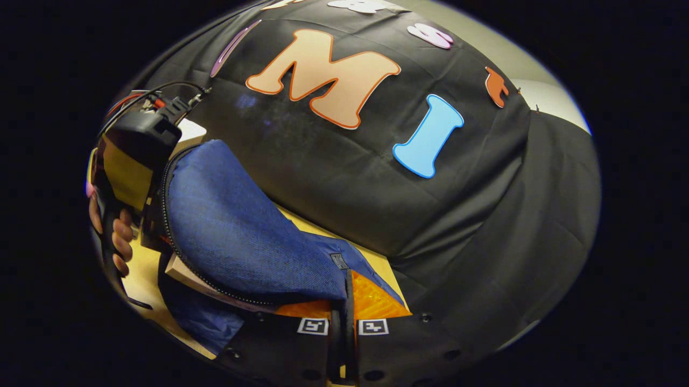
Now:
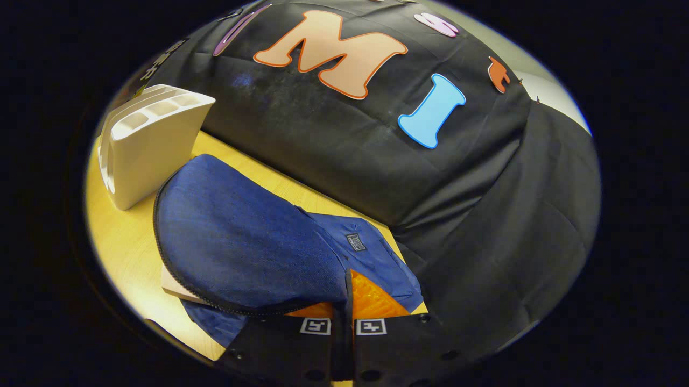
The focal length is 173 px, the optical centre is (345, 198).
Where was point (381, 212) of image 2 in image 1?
[378, 243]
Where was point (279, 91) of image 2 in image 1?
[272, 121]
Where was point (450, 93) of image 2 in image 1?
[447, 115]
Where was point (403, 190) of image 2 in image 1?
[401, 221]
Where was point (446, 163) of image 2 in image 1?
[445, 191]
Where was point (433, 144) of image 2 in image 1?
[430, 173]
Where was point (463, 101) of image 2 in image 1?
[460, 122]
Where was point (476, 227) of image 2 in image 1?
[478, 253]
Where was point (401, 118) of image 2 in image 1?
[396, 147]
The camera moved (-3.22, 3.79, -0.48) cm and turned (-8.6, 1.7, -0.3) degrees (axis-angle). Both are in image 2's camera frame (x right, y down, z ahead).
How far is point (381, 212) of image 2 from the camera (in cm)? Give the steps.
Match in image 1: (378, 243)
Lens distortion: too large to triangulate
Depth ~ 62.8 cm
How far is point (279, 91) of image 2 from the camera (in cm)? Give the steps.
Match in image 1: (272, 121)
Lens distortion: too large to triangulate
Depth ~ 37.6 cm
